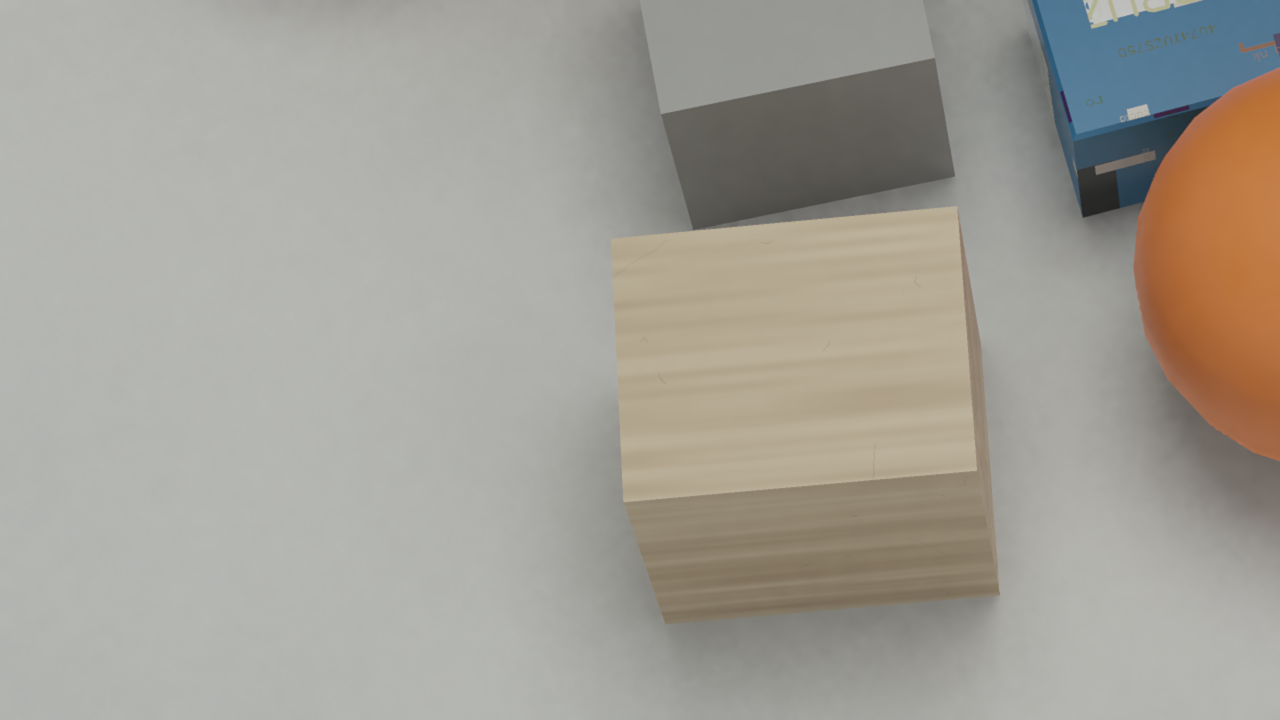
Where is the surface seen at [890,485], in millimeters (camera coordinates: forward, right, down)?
(910, 41, 21)

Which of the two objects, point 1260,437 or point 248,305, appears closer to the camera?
point 1260,437

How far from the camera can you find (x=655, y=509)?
3.003 ft

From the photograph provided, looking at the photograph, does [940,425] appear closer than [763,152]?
Yes

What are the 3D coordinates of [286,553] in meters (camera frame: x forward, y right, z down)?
(0.978, -0.062, 0.034)

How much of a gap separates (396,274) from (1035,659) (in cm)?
13.7

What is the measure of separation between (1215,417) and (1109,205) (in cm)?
6.3

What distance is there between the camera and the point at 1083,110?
956 mm

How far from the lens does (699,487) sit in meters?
0.91

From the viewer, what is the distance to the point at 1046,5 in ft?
3.17

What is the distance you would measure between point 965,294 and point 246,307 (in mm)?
144

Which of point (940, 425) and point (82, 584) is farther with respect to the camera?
point (82, 584)

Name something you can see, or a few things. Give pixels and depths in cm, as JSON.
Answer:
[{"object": "block", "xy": [804, 415], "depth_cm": 91.4}]

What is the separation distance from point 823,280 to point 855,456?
0.03 m

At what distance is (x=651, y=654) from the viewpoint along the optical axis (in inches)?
37.88

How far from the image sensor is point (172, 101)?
101.7 centimetres

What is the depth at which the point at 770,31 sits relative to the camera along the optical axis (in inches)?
37.53

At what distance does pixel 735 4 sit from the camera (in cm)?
95.6
